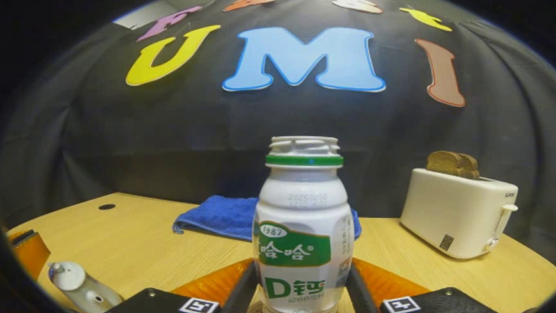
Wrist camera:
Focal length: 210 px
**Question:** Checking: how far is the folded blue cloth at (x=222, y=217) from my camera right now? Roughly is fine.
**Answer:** About 37 cm from the camera.

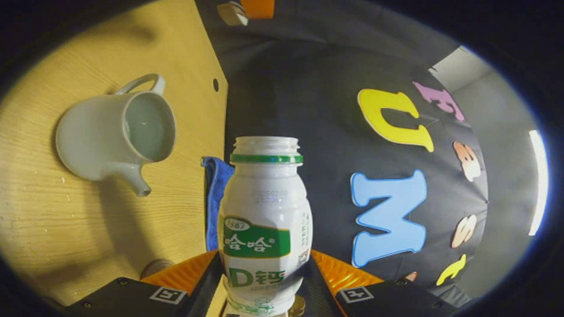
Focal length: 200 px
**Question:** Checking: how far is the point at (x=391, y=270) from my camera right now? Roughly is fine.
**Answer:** About 48 cm from the camera.

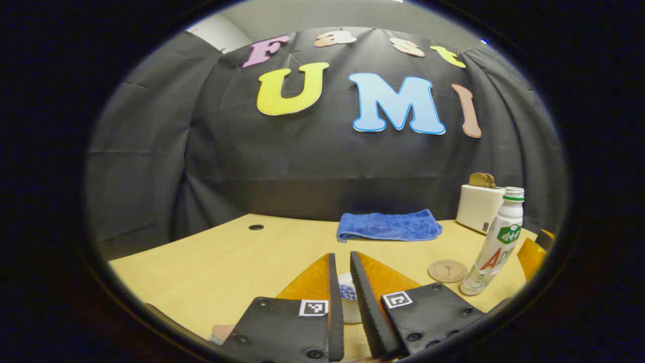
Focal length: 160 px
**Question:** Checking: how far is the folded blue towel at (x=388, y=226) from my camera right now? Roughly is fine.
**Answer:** About 49 cm from the camera.

